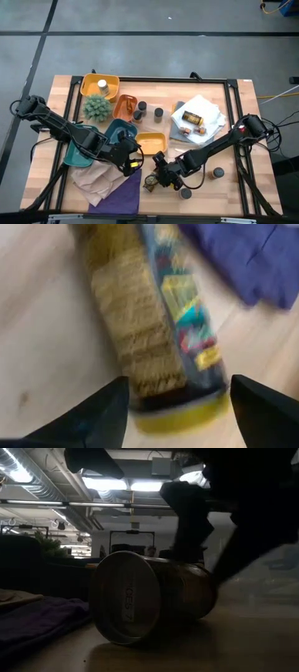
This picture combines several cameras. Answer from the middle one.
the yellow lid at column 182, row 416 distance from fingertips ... 12 millimeters
